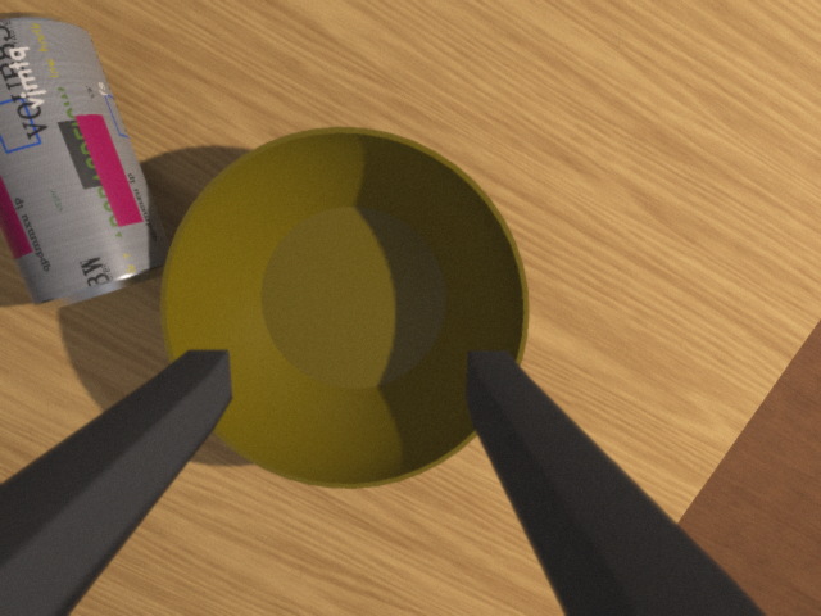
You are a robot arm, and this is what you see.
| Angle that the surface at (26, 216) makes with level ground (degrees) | 11 |
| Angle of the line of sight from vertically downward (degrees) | 10 |
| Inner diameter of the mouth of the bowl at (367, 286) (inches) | 6.5 |
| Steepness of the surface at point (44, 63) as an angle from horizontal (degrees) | 42 |
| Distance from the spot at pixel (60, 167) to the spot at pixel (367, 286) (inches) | 6.0 |
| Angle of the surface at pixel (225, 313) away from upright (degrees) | 38 |
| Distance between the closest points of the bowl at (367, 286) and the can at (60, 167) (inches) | 0.4 |
